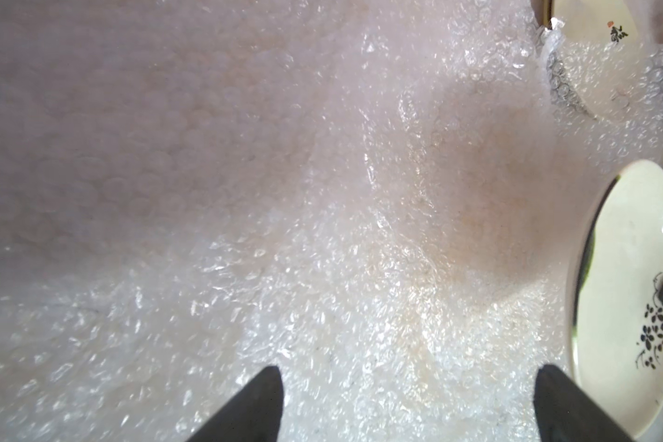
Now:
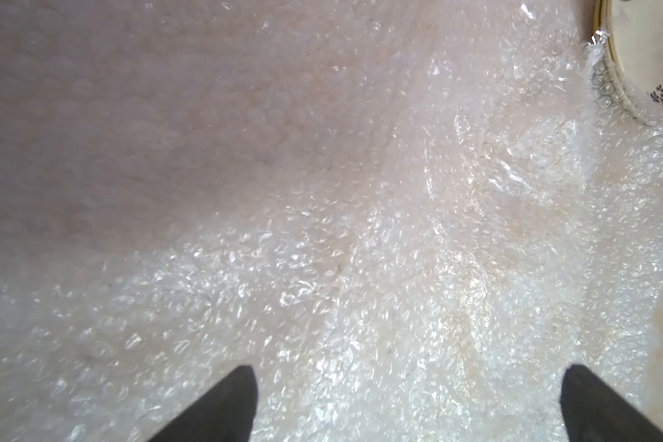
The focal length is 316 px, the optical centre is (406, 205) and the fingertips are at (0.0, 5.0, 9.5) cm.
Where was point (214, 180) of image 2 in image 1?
[98, 173]
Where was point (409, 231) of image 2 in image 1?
[347, 224]
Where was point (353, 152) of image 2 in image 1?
[278, 141]
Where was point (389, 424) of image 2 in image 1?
[330, 439]
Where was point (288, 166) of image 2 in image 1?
[197, 156]
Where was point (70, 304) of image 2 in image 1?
out of view
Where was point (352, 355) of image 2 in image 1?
[280, 365]
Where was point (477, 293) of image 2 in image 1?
[426, 289]
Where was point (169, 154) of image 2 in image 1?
[35, 141]
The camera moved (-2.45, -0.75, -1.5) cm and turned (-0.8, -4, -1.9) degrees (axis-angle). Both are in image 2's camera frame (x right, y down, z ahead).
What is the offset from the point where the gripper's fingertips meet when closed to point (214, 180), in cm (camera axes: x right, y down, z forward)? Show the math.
Same point in image 1: (98, 173)
Lens distortion: small
Without the rotation = (98, 173) rotated by (0.8, 4, 1.9) degrees = (139, 161)
Shift in x = 139 - 214 = -75 px
Pixels from centre = 139 - 406 = -267 px
Depth = (focal length * move right - pixels from centre * move ahead) / shift = (316 * (-2.45) - (-267) * (-1.5)) / (-75) = (-774.2 - 400.5) / (-75) = -1174.7 / (-75) = 15.7 cm
Right of the camera = (x - centre x) * depth / focal length = (214 - 406) * 15.7 / 316 = -9.5 cm
Down from the camera = (y - centre y) * depth / focal length = (180 - 205) * 15.7 / 316 = -1.2 cm
From the fingertips = (right, down, depth) - fingertips = (-9.5, -1.2, 15.7) - (0.0, 5.0, 9.5) = (-9.5, -6.2, 6.2) cm
Would closing now pinch that exact spot? no
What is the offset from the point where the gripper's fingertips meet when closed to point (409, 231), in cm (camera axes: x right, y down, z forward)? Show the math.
Same point in image 1: (347, 224)
Lens distortion: small
Without the rotation = (347, 224) rotated by (0.8, 4, 1.9) degrees = (369, 218)
Shift in x = 369 - 409 = -40 px
Pixels from centre = 369 - 406 = -37 px
Depth = (focal length * move right - pixels from centre * move ahead) / shift = (316 * (-2.45) - (-37) * (-1.5)) / (-40) = (-774.2 - 55.5) / (-40) = -829.7 / (-40) = 20.7 cm
Right of the camera = (x - centre x) * depth / focal length = (409 - 406) * 20.7 / 316 = 0.2 cm
Down from the camera = (y - centre y) * depth / focal length = (231 - 205) * 20.7 / 316 = 1.7 cm
From the fingertips = (right, down, depth) - fingertips = (0.2, 1.7, 20.7) - (0.0, 5.0, 9.5) = (0.2, -3.3, 11.2) cm
Would closing now pinch that exact spot? no
